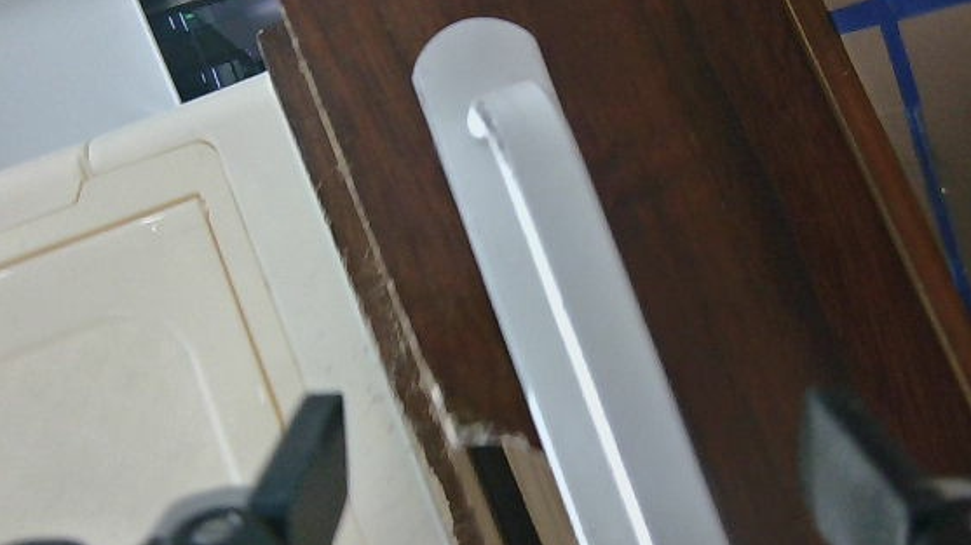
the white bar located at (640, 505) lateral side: right
